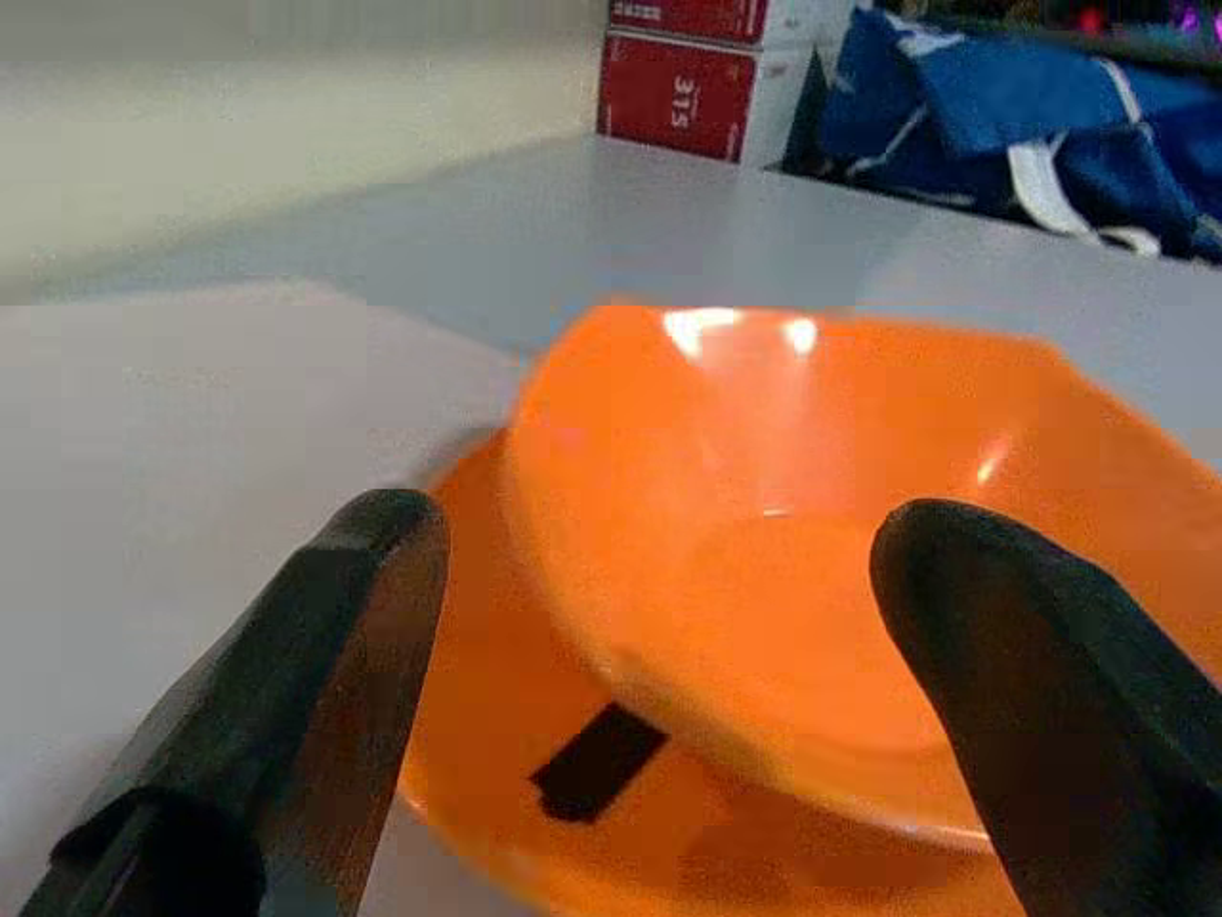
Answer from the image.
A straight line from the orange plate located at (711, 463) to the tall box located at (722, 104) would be 57.3 cm long.
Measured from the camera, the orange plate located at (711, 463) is 24.4 cm away.
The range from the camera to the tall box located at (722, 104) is 71.1 cm.
